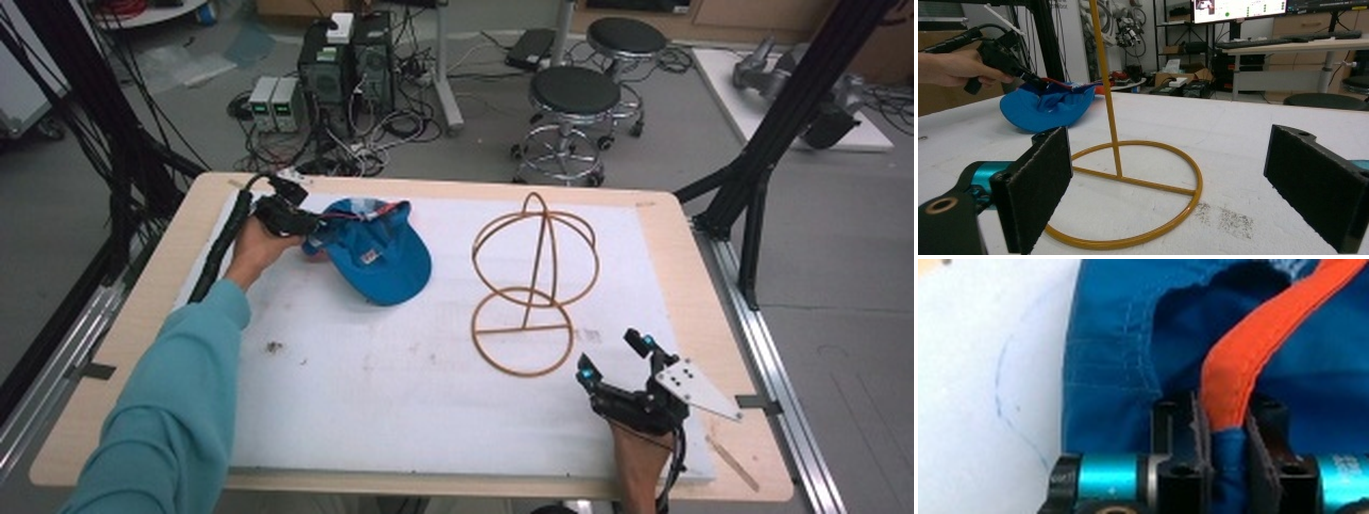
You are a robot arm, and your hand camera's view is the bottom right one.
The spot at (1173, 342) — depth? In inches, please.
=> 5.3 inches
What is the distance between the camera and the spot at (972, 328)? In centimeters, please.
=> 16.4 centimeters
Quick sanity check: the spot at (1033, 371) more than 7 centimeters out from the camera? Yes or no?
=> yes
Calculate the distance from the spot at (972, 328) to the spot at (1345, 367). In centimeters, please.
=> 10.9 centimeters
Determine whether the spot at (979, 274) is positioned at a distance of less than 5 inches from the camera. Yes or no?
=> no
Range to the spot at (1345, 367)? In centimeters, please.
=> 13.4 centimeters
